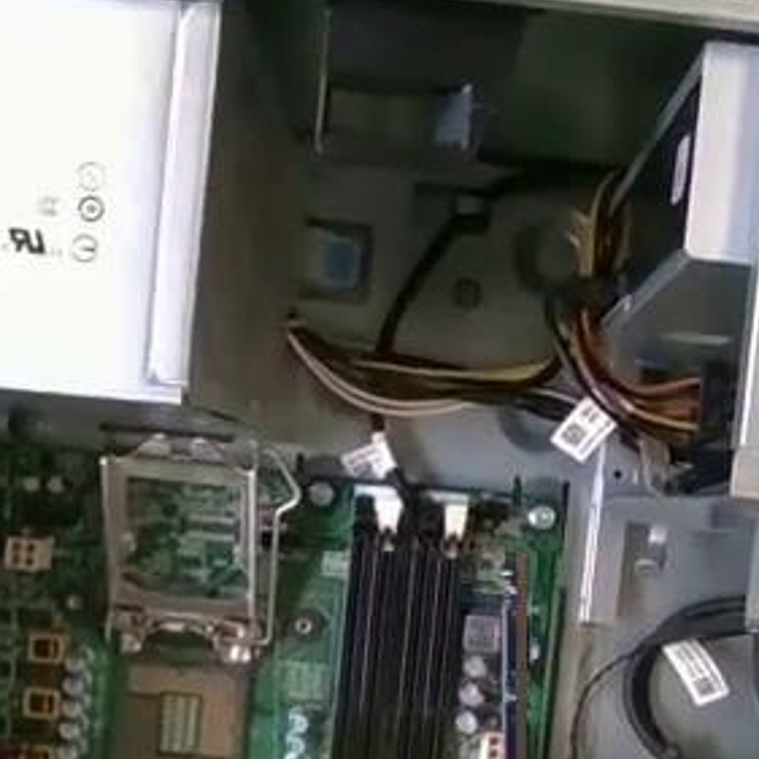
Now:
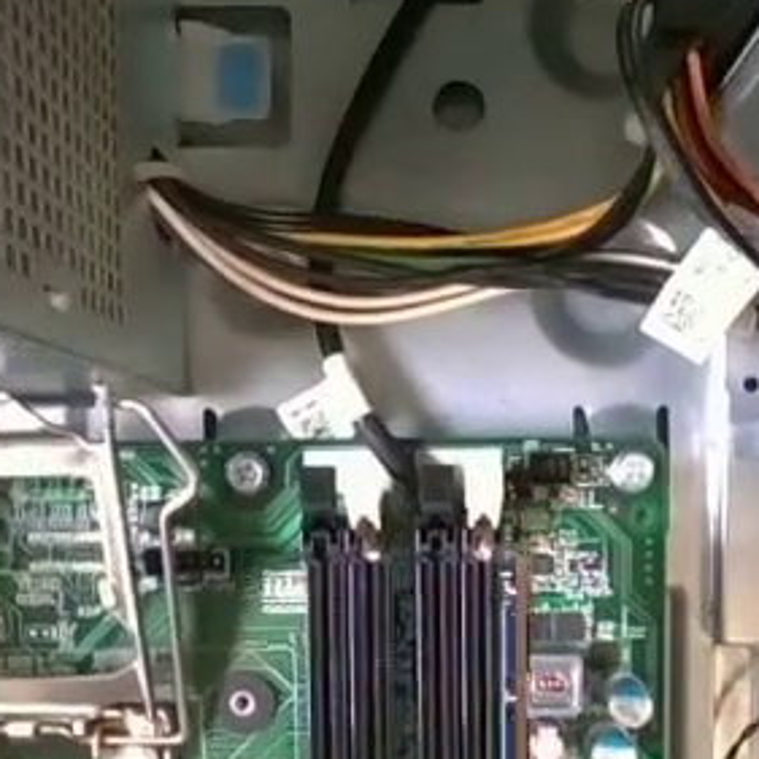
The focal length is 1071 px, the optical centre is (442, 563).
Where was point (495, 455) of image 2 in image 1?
[464, 498]
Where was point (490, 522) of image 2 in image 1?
[457, 537]
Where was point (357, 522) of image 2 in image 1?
[383, 528]
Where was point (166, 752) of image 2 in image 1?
[256, 649]
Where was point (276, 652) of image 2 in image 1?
[326, 598]
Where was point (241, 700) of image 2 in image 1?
[303, 624]
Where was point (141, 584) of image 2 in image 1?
[257, 550]
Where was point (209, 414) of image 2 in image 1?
[300, 456]
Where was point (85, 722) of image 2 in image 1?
[212, 626]
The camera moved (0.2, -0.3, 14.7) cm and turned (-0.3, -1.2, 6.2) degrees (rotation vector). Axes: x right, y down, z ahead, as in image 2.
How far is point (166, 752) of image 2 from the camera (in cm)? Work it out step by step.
Match in image 1: (256, 649)
Lens distortion: small
Without the rotation = (256, 649) rotated by (0.3, 1.2, -6.2) degrees = (289, 661)
Parallax in x = 289 - 166 = 123 px
Pixels from centre = 289 - 442 = -153 px
Depth = (focal length × move right - pixels from centre × move ahead) / parallax = (1071 × 0.2 - (-153) × 14.7) / 123 = (214.2 - (-2249.1)) / 123 = 2463.3 / 123 = 20.0 cm
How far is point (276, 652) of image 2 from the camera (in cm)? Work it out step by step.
Match in image 1: (326, 598)
Lens distortion: small
Without the rotation = (326, 598) rotated by (0.3, 1.2, -6.2) degrees = (353, 603)
Parallax in x = 353 - 276 = 77 px
Pixels from centre = 353 - 442 = -89 px
Depth = (focal length × move right - pixels from centre × move ahead) / parallax = (1071 × 0.2 - (-89) × 14.7) / 77 = (214.2 - (-1308.3)) / 77 = 1522.5 / 77 = 19.8 cm
